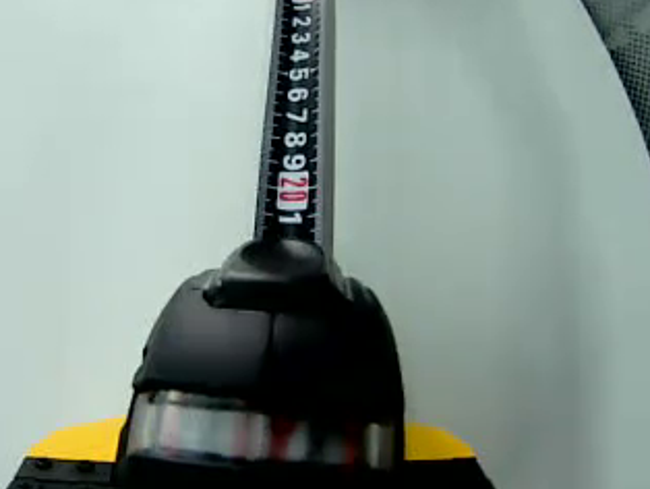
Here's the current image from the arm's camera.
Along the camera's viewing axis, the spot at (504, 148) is 6.7 inches out.
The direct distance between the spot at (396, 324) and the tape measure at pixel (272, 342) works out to 3.2 inches.
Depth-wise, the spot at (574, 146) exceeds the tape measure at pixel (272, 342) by 4.1 inches.
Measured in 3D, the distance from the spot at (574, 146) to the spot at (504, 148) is 1.6 inches.
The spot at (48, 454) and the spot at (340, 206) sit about 4.7 inches from each other.
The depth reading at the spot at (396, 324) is 5.7 inches.
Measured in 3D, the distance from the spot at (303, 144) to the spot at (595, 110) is 6.0 inches.
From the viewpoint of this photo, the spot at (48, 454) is 2.9 inches away.
